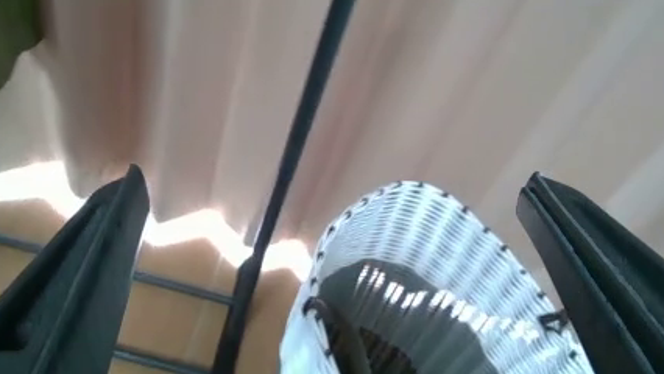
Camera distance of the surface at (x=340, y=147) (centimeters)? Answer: About 90.9 cm
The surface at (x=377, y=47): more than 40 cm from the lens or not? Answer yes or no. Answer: Yes
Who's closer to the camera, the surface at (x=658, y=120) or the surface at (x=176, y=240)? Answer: The surface at (x=658, y=120)
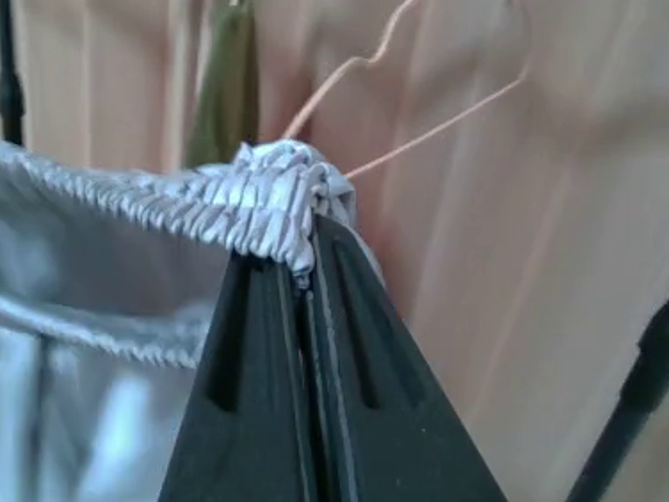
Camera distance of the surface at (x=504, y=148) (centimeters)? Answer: About 64.9 cm
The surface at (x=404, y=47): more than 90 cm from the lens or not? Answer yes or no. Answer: No
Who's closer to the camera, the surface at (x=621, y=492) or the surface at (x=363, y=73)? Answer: The surface at (x=363, y=73)
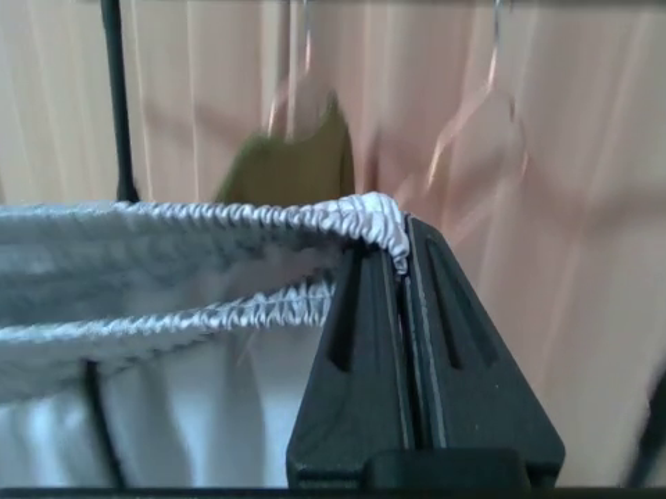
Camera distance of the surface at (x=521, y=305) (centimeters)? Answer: About 62.5 cm
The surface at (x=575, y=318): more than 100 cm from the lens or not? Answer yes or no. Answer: No
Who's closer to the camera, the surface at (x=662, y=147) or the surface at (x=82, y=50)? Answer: The surface at (x=662, y=147)
